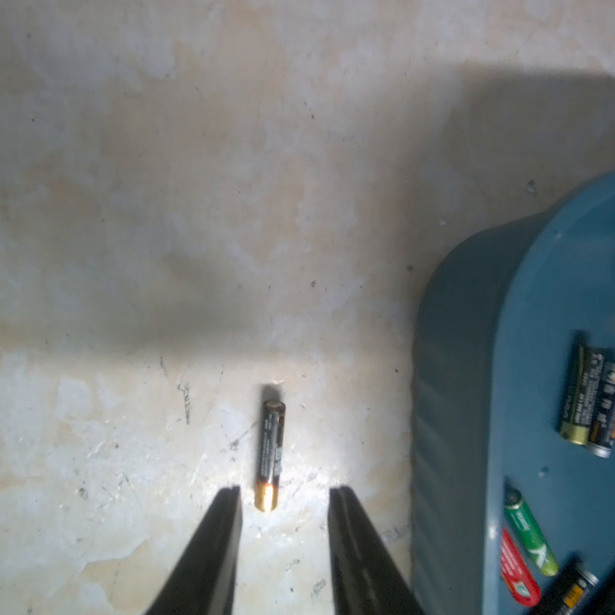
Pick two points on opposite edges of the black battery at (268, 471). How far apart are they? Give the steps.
Actual span ≈ 4.5 cm
Endpoints: (265, 511), (274, 398)
Apparent span = √((274 - 265)² + (511 - 398)²) = 113 px
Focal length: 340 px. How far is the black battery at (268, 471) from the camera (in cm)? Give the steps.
Depth = focal length × actual span / apparent span = 340 × 4.5 / 113 = 13.5 cm
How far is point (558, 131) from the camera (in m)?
0.157
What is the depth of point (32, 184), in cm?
13.0
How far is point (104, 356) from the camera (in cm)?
13.9
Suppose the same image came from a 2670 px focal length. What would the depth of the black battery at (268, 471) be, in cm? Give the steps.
Depth = focal length × actual span / apparent span = 2670 × 4.5 / 113 = 106.3 cm
